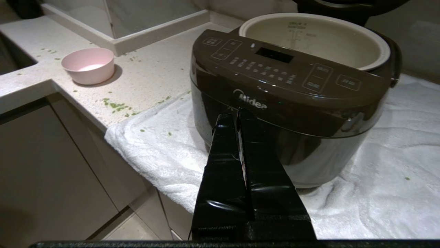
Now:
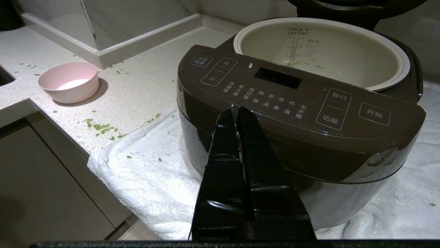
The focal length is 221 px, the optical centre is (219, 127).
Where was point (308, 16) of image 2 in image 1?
[307, 12]
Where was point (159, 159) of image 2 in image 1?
[169, 134]
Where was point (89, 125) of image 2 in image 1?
[106, 103]
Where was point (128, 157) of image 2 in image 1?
[141, 130]
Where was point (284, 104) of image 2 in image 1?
[278, 73]
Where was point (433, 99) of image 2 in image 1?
[418, 92]
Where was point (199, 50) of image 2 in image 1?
[210, 33]
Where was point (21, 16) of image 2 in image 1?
[41, 6]
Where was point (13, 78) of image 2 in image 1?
[36, 61]
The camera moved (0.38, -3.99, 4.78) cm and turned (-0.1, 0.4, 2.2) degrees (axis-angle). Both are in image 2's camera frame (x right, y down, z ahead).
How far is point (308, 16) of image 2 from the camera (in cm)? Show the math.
Same point in image 1: (307, 12)
Lens distortion: small
Without the rotation = (307, 12) rotated by (0.1, -0.4, -2.2) degrees = (301, 9)
Shift in x = 301 − 308 = -7 px, too small to triangulate
Estimated depth ≈ 41.5 cm
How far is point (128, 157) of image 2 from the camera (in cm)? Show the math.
Same point in image 1: (141, 130)
Lens distortion: small
Without the rotation = (141, 130) rotated by (0.1, -0.4, -2.2) degrees = (139, 133)
Shift in y = 133 − 157 = -24 px
Pixels from centre = 133 − 127 = 6 px
Depth = (focal length × move down − pixels from centre × move ahead) / shift = (221 × (-3.99) − 6 × 4.78) / (-24) = (-881.79 − 28.68) / (-24) = -910.47 / (-24) = 37.9 cm
